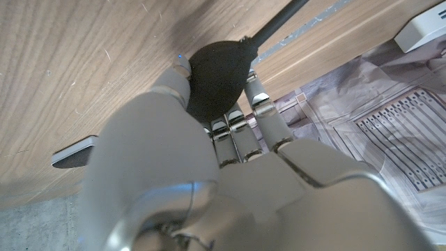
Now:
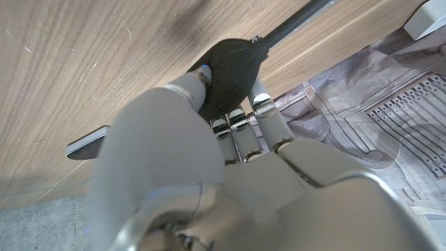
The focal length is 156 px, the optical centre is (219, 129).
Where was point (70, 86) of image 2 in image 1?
[49, 103]
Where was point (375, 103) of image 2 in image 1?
[364, 114]
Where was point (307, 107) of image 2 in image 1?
[298, 114]
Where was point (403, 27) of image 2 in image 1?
[393, 39]
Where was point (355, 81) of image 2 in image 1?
[345, 91]
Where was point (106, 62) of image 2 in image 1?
[86, 80]
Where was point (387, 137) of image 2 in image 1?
[374, 148]
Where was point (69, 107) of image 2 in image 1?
[50, 121]
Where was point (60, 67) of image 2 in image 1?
[36, 87]
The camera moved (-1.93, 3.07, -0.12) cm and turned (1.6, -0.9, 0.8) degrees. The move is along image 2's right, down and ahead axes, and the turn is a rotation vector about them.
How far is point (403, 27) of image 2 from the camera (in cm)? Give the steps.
Same point in image 1: (393, 39)
Lens distortion: small, but non-square pixels can throw off triangulation
Depth ≈ 39.2 cm
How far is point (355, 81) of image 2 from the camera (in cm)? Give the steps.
Same point in image 1: (345, 91)
Lens distortion: small, but non-square pixels can throw off triangulation
Depth ≈ 44.0 cm
